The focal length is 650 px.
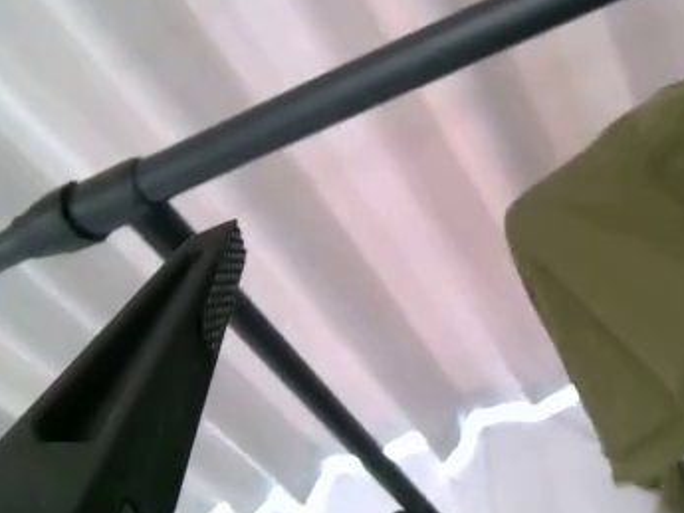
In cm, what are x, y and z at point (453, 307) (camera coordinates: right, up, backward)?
(22.4, -10.4, -127.1)

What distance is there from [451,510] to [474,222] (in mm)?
665

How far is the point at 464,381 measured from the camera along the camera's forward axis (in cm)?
141.3

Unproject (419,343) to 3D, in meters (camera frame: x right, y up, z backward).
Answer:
(0.166, -0.185, -1.350)

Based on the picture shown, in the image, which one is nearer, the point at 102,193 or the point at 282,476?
the point at 102,193

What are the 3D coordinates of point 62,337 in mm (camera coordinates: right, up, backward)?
(-541, -160, -1345)

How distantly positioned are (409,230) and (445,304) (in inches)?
7.81

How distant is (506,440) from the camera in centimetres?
142.6

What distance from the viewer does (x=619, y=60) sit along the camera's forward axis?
0.907 m

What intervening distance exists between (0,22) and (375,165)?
57.1cm

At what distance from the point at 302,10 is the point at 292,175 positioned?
0.286 m

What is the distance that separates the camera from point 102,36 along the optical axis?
968 mm

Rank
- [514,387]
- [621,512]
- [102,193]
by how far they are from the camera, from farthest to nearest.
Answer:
1. [514,387]
2. [621,512]
3. [102,193]

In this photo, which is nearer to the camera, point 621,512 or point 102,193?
point 102,193

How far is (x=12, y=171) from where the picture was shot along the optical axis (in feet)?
3.760

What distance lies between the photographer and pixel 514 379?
54.95 inches

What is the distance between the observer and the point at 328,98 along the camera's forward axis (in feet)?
1.022

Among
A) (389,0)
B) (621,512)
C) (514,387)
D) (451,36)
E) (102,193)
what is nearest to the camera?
(451,36)

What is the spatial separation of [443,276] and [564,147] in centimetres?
34.4

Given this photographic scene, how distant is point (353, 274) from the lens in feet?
4.022

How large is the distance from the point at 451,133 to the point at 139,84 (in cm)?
47.7

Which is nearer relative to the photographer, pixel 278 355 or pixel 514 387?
pixel 278 355

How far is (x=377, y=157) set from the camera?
1.059 m
